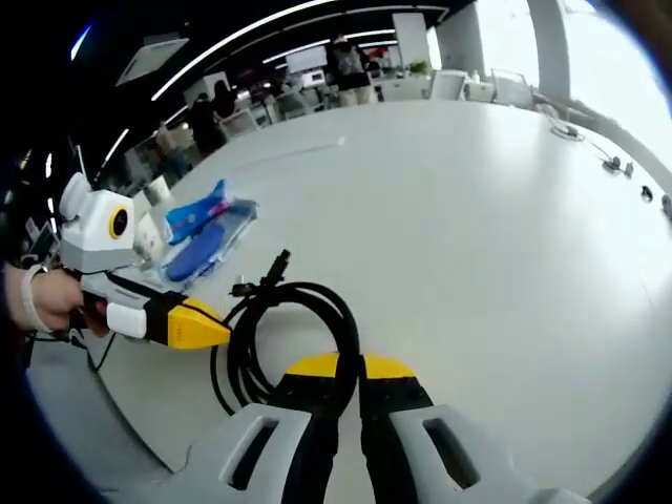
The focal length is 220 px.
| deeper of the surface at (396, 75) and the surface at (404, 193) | the surface at (396, 75) |
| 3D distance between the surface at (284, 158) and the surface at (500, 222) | 17 in |
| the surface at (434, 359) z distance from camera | 5 in |
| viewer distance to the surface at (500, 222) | 7 in |
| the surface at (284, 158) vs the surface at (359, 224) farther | the surface at (284, 158) |
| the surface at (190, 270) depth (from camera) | 9 in |
